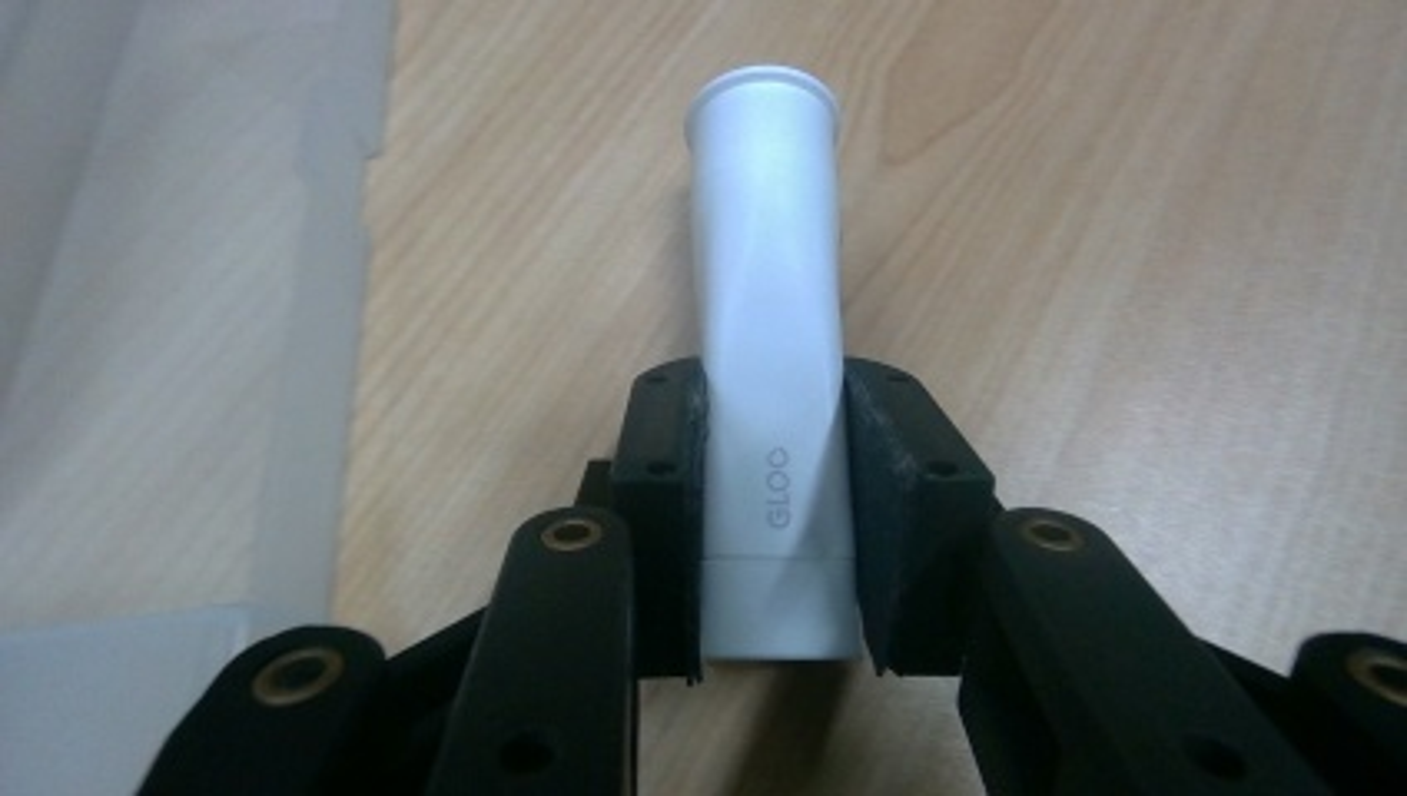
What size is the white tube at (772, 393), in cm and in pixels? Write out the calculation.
Physical span ≈ 8.0 cm
Endpoints: (764, 67), (780, 657)
Apparent span = √((780 − 764)² + (657 − 67)²) = 590 px
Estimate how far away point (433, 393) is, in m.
0.126
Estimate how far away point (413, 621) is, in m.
0.110
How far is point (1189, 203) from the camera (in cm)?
12.6
